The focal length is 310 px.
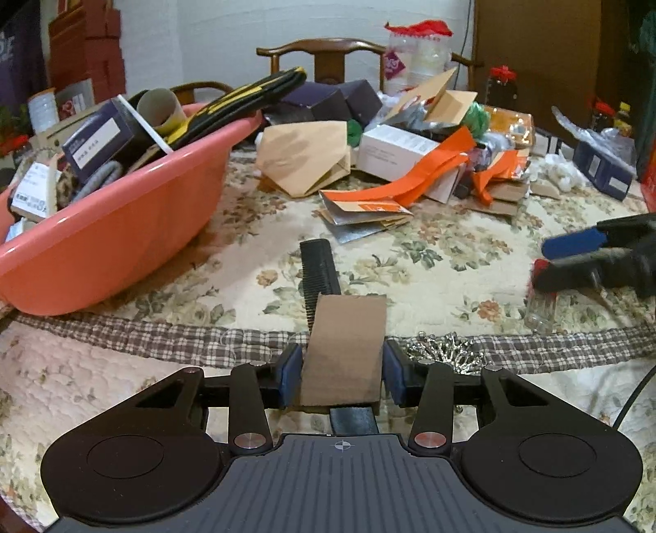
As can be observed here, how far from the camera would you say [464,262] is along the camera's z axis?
23.5 cm

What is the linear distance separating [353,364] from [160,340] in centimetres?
12.7

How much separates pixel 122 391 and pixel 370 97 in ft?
1.593

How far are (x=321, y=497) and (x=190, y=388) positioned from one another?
0.054m

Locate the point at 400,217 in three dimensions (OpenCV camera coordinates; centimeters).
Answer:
(5.3, -5.4, 26.6)

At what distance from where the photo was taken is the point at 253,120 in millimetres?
201

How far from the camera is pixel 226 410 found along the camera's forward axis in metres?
0.139

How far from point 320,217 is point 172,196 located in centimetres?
14.6

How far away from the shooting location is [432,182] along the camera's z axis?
0.896 feet

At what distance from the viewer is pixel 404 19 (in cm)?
103.4

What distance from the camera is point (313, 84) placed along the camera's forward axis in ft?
1.271

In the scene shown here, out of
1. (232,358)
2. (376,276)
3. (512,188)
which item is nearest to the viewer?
(232,358)

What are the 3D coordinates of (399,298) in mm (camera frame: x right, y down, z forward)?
(40, 14, 204)

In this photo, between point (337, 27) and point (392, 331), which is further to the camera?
point (337, 27)

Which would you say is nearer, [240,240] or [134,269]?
[134,269]

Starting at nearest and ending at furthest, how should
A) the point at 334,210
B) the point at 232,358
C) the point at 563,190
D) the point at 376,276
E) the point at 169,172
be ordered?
the point at 169,172 < the point at 232,358 < the point at 376,276 < the point at 334,210 < the point at 563,190

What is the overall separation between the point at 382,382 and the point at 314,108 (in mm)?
349

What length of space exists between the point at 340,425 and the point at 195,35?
5.371 feet

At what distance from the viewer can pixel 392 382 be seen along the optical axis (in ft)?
0.367

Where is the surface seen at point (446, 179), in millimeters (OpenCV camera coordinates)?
(108, -100, 290)

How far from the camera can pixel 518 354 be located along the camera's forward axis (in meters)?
0.166

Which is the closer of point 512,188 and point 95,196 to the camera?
point 95,196

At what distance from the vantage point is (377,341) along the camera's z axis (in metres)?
0.154
